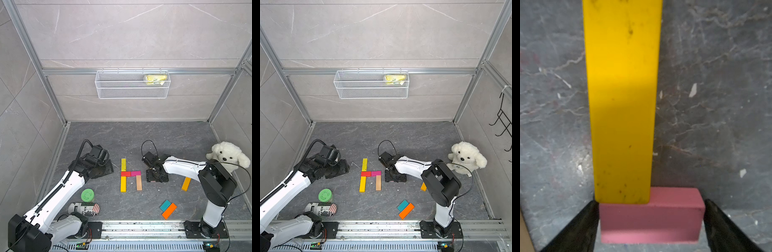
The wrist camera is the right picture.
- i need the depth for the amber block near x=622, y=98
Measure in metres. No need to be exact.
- Around 0.06 m.
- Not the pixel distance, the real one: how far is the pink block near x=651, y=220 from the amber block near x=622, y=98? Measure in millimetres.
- Around 66 mm.
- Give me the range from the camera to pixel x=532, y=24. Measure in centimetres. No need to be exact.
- Somewhere near 7 cm.
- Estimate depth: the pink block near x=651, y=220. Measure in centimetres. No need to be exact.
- About 8 cm from the camera.
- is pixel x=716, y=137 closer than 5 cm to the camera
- No.
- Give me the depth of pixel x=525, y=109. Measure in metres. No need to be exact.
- 0.08 m from the camera.
